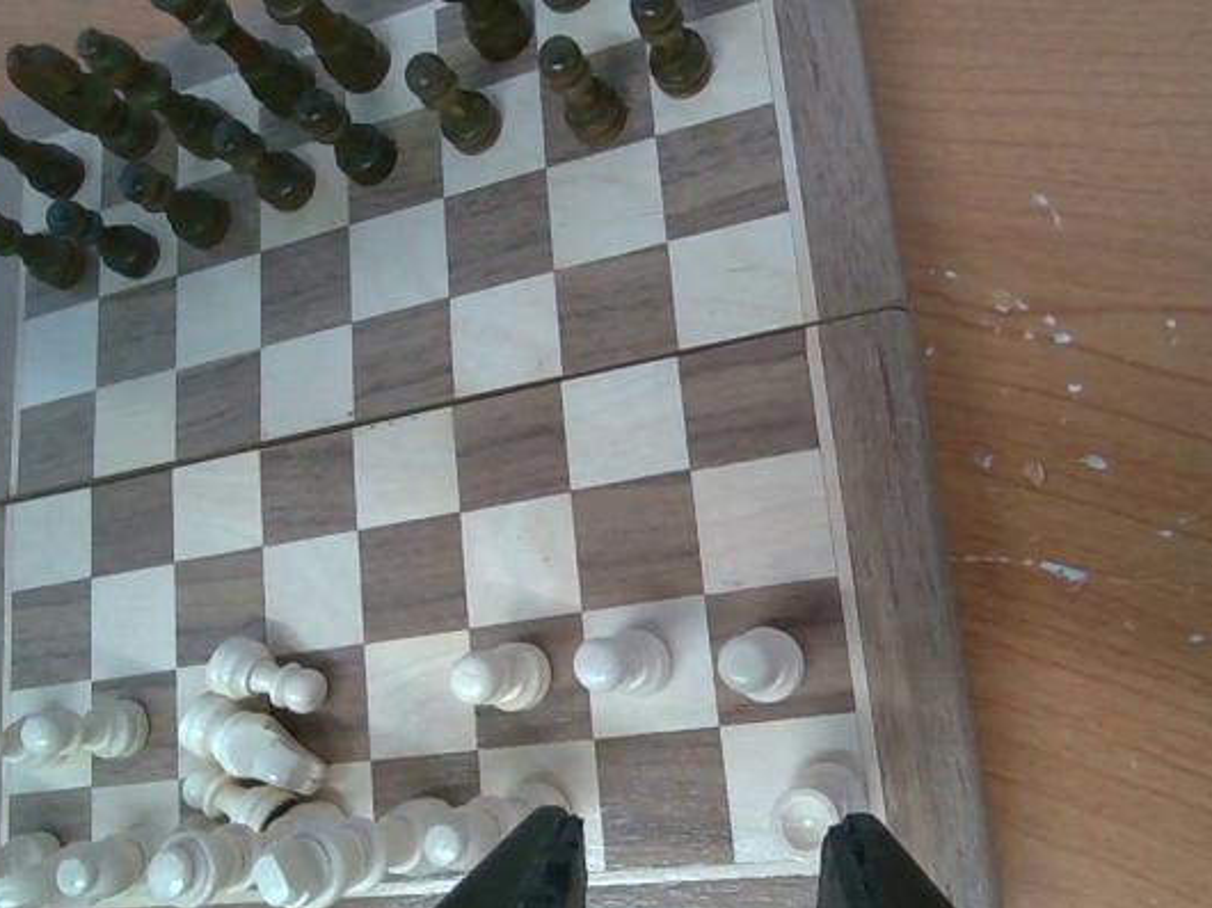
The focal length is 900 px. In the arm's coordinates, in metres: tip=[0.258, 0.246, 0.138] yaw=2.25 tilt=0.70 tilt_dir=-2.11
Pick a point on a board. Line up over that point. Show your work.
Board: pixel (545, 389)
Spot straight below the gripper: (848, 773)
Offset right in the picture ≈ -0.072 m
Offset up in the picture ≈ 0.093 m
Picture right, in the arm's axes = (cos(yaw), sin(yaw)) = (cos(2.25), sin(2.25)) = (-0.628, 0.778)
Picture up, in the arm's axes = (-sin(yaw), cos(yaw)) = (-0.778, -0.628)
Move = offset right × picture right + offset up × picture up = -0.072 × (-0.628, 0.778) + 0.093 × (-0.778, -0.628) = (-0.027, -0.114) m
New position = tip + move = (0.258, 0.246) + (-0.027, -0.114) = (0.231, 0.132) m
Distance to move = √((-0.027)² + (-0.114)²) = 0.117 m
Lined up already (within 0.02 m)? 0.117 ≥ 0.02, so no
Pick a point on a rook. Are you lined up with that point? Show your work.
Rook: pixel (51, 170)
Spot straight below the gripper: (848, 773)
Offset right in the picture ≈ -0.240 m
Offset up in the picture ≈ 0.181 m
Picture right, in the arm's axes = (cos(yaw), sin(yaw)) = (cos(2.25), sin(2.25)) = (-0.628, 0.778)
Picture up, in the arm's axes = (-sin(yaw), cos(yaw)) = (-0.778, -0.628)
Move = offset right × picture right + offset up × picture up = -0.240 × (-0.628, 0.778) + 0.181 × (-0.778, -0.628) = (0.010, -0.300) m
New position = tip + move = (0.258, 0.246) + (0.010, -0.300) = (0.268, -0.054) m
Distance to move = √(0.010² + (-0.300)²) = 0.300 m
Lined up (within 0.02 m)? 0.300 ≥ 0.02, so no
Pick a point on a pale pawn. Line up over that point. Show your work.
Pale pawn: pixel (245, 673)
Spot straight below the gripper: (848, 773)
Offset right in the picture ≈ -0.147 m
Offset up in the picture ≈ 0.023 m
Picture right, in the arm's axes = (cos(yaw), sin(yaw)) = (cos(2.25), sin(2.25)) = (-0.628, 0.778)
Picture up, in the arm's axes = (-sin(yaw), cos(yaw)) = (-0.778, -0.628)
Move = offset right × picture right + offset up × picture up = -0.147 × (-0.628, 0.778) + 0.023 × (-0.778, -0.628) = (0.074, -0.129) m
New position = tip + move = (0.258, 0.246) + (0.074, -0.129) = (0.332, 0.117) m
Distance to move = √(0.074² + (-0.129)²) = 0.149 m
Lined up already (within 0.02 m)? 0.149 ≥ 0.02, so no
